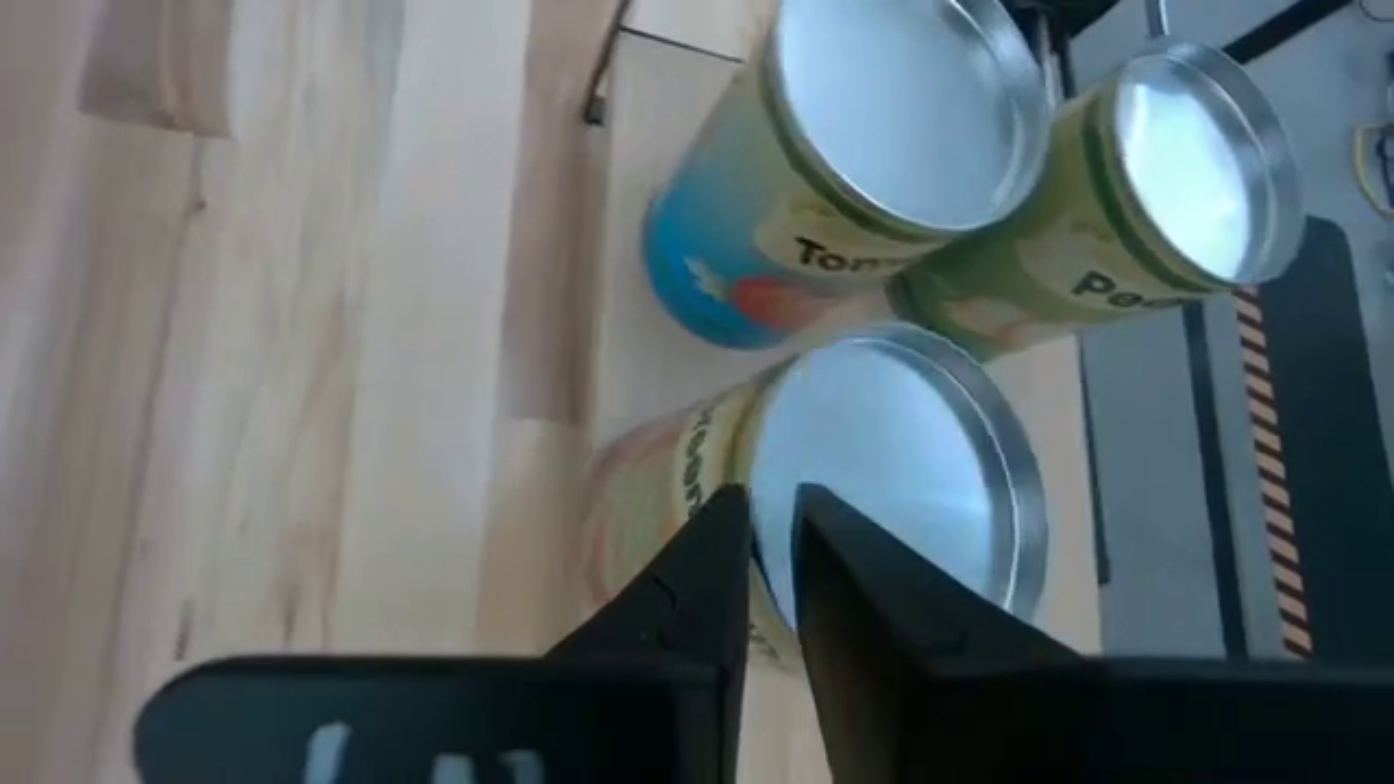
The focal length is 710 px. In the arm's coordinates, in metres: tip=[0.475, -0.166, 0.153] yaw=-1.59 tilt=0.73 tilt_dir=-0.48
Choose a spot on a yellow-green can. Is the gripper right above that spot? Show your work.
Yellow-green can: at (1177, 164)
Going straight down, the gripper lands at: (575, 562)
Error right in the image ≈ 0.120 m
Error up in the image ≈ 0.096 m
Image right, in the arm's axes = (cos(yaw), sin(yaw)) = (cos(-1.59), sin(-1.59)) = (-0.019, -1.000)
Image up, in the arm's axes = (-sin(yaw), cos(yaw)) = (1.000, -0.019)
Move = error right × image right + error up × image up = 0.120 × (-0.019, -1.000) + 0.096 × (1.000, -0.019) = (0.094, -0.122) m
Goal = tip + move = (0.475, -0.166) + (0.094, -0.122) = (0.569, -0.288) m
Length of the move = √(0.094² + (-0.122)²) = 0.154 m
Lined up (within 0.02 m)? 0.154 ≥ 0.02, so no
